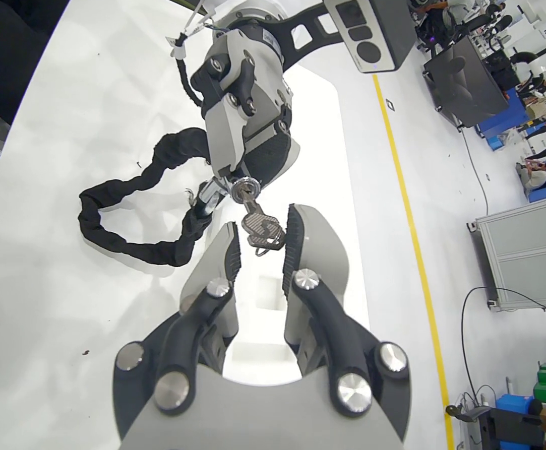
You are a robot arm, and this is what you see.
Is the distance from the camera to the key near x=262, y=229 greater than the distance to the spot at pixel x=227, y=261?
yes
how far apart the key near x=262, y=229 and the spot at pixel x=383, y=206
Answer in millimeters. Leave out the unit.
1873
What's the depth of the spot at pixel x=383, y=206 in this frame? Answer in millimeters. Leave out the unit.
1807
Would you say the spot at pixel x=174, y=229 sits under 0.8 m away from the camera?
yes
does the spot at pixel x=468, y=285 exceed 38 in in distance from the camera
yes
